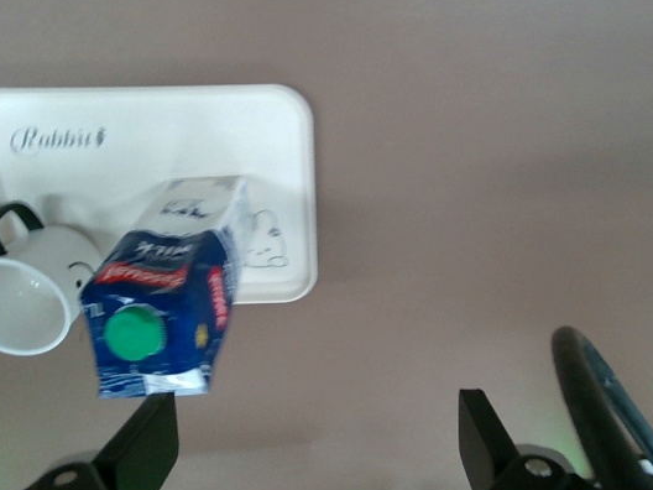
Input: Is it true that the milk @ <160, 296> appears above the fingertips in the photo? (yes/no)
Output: yes
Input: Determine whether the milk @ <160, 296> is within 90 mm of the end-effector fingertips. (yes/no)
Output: no
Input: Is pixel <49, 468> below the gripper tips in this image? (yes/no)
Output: yes
